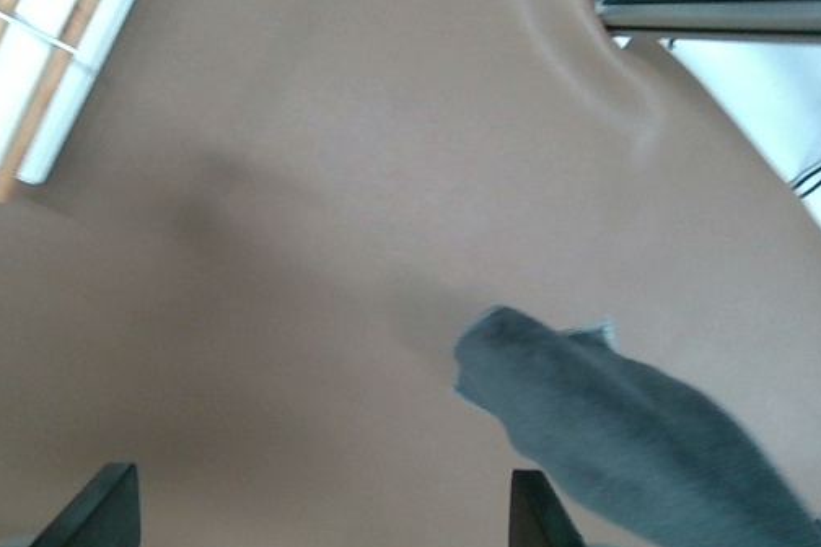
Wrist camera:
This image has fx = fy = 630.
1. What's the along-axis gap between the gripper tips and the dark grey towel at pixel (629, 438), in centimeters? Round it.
7 cm
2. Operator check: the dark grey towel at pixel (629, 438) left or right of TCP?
Right
